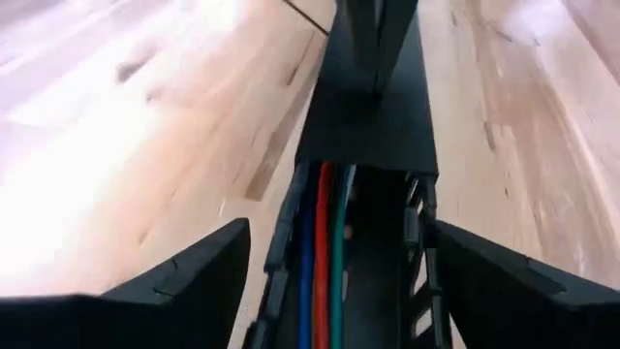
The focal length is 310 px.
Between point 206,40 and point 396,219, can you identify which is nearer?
point 396,219

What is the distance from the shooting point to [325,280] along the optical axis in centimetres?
11.3

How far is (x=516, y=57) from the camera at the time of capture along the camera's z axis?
26.2cm

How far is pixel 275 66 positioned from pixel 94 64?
14.1cm

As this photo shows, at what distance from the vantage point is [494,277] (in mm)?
71

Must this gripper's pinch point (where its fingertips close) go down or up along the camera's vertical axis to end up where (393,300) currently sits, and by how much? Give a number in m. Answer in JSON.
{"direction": "down", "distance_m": 0.027}

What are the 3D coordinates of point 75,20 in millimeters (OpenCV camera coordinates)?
(-220, -146, 288)

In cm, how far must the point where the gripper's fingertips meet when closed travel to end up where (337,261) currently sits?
1.4

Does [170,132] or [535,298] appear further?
[170,132]

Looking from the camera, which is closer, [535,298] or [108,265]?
[535,298]

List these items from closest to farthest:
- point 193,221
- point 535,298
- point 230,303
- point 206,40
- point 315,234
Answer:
point 535,298 → point 230,303 → point 315,234 → point 193,221 → point 206,40

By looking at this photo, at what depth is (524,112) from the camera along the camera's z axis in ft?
0.703

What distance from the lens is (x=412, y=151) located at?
4.97 inches

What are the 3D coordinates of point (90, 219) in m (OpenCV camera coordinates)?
(-0.105, 0.020, 0.147)

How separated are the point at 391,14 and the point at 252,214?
0.361ft

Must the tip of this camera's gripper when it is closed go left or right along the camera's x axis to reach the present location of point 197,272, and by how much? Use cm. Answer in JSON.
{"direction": "left", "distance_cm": 3.4}

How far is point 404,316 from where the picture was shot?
111 mm

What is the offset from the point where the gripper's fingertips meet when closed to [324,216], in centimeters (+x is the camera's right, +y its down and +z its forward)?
(-0.6, -0.4, 1.5)

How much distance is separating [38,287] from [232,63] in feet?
0.629

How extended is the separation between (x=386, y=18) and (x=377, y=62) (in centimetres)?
1.8

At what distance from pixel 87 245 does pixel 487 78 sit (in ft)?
0.912

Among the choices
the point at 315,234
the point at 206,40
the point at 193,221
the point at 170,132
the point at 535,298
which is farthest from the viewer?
the point at 206,40

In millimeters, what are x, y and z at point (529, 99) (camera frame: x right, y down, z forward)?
(157, -57, 224)

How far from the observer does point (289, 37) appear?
280mm

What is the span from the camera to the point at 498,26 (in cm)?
30.5

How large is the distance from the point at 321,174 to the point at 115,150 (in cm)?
13.1

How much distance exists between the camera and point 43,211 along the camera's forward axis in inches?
5.76
